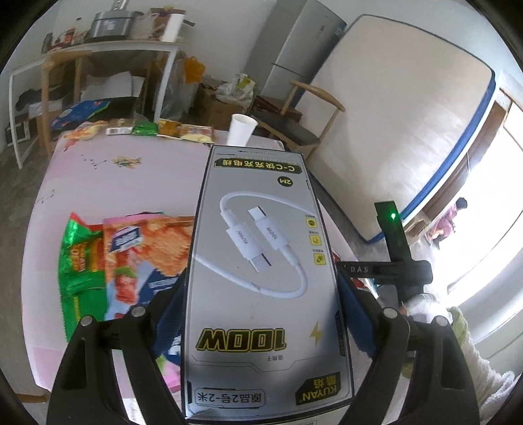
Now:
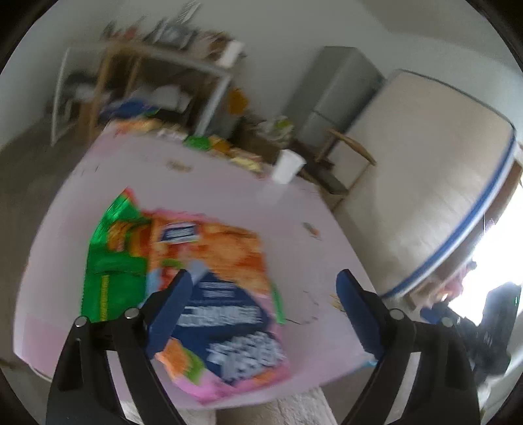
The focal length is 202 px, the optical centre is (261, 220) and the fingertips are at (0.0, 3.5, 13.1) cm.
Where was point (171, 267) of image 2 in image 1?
[122, 275]
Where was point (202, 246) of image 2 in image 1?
[147, 246]
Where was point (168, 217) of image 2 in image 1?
[114, 226]
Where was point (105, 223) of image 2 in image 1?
[65, 248]
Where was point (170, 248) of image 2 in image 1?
[119, 256]
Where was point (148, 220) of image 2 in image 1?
[100, 233]
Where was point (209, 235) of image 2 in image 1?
[152, 233]
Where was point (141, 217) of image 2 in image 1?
[93, 233]
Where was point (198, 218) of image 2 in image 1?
[141, 218]
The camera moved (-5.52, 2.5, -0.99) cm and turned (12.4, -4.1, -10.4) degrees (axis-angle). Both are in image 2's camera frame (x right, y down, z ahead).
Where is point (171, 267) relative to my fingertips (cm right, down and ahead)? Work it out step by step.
Match in image 1: (122, 275)
Lens distortion: too large to triangulate
Depth by eye ≈ 19.0 cm
Right of the camera ≈ -9.3 cm
Down from the camera ≈ 4.9 cm
Offset = (right, down, depth) − fingertips = (-9.3, 4.9, 19.0) − (0.0, 3.5, 13.1) = (-9.3, 1.4, 5.9) cm
Between the fingers? no
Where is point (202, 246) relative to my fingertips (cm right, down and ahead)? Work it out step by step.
Match in image 1: (147, 246)
Lens distortion: too large to triangulate
Depth by eye ≈ 22.4 cm
Right of the camera ≈ -6.7 cm
Down from the camera ≈ 3.0 cm
Offset = (right, down, depth) − fingertips = (-6.7, 3.0, 22.4) − (0.0, 3.5, 13.1) = (-6.7, -0.5, 9.3) cm
Between the fingers? no
